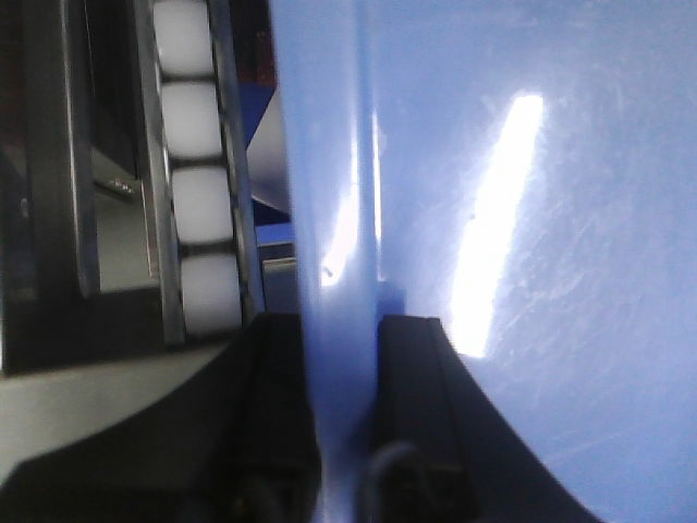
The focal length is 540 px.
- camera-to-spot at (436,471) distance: 6.8 cm
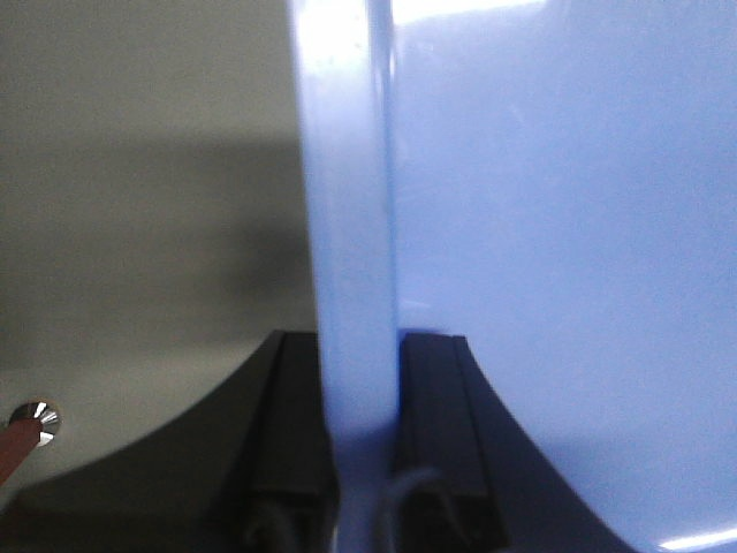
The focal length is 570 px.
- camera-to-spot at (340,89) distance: 7.0 cm
